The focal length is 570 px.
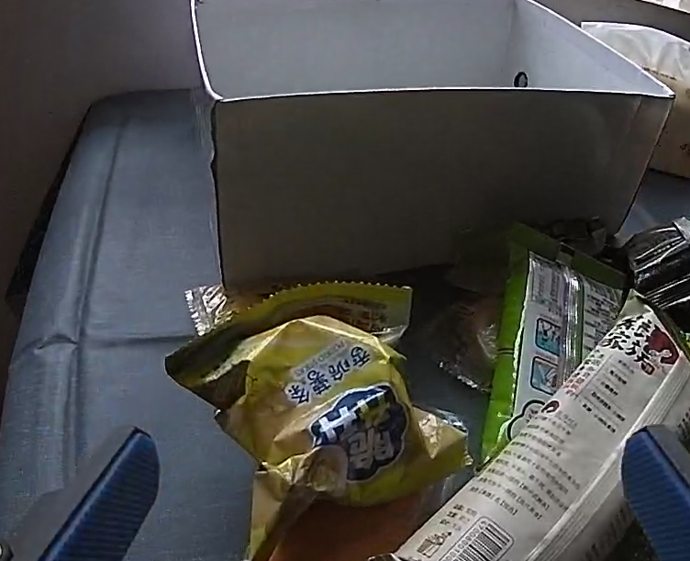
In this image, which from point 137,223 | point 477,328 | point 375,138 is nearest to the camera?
point 375,138

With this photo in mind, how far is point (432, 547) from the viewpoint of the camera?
17.5cm

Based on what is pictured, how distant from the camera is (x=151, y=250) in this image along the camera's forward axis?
1.108 feet

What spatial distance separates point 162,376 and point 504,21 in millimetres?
413

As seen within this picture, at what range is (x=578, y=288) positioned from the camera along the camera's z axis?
28.3cm

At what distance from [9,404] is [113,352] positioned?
0.214 ft

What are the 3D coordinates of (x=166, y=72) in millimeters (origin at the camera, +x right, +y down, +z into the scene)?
(-173, -195, 492)

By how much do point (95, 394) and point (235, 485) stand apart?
8.6 centimetres

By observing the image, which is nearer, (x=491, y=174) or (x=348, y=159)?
(x=348, y=159)

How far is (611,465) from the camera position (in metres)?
0.187

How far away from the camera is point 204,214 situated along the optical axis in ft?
1.203

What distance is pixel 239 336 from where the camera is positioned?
8.52 inches

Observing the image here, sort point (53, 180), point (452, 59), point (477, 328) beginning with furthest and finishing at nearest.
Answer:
point (53, 180) → point (452, 59) → point (477, 328)

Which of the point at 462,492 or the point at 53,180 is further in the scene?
the point at 53,180

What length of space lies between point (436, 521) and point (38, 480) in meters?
0.177

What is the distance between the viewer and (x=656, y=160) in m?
0.465

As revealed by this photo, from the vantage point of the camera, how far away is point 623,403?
20.6cm

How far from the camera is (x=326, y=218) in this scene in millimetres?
295

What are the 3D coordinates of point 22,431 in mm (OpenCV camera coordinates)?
(-159, 74, 237)

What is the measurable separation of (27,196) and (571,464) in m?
0.577

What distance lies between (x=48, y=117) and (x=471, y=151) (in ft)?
1.391

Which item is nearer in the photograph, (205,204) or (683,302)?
(683,302)

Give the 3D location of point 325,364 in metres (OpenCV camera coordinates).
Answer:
(-0.007, 0.031, 0.208)
